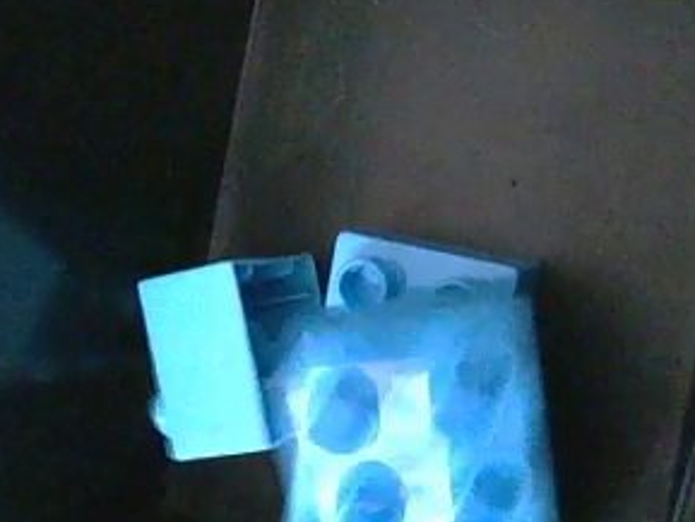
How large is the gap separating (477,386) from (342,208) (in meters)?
0.06

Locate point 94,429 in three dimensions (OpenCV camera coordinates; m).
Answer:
(-0.047, 0.032, 0.174)

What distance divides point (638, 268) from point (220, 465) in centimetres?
9.2

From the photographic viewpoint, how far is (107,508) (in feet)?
0.60

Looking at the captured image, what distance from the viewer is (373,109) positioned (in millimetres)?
180

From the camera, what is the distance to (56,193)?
0.495 feet

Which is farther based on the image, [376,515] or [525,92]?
[525,92]

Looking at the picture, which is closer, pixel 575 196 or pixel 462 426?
pixel 462 426

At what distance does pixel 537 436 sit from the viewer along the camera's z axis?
5.46 inches

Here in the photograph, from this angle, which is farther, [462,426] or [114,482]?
[114,482]

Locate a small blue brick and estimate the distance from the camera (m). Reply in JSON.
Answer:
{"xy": [215, 357], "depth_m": 0.156}

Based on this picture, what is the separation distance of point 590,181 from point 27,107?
9.2 cm

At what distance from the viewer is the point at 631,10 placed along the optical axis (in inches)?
6.31

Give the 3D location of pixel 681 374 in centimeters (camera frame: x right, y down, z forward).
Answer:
(5.6, 1.9, 15.8)

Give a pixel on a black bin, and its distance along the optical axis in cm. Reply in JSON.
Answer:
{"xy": [75, 116], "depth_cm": 15.1}

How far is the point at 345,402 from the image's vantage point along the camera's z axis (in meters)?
0.14

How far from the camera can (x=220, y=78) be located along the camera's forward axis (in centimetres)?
18.2

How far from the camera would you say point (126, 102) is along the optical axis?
0.16 meters

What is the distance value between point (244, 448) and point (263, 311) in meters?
0.02
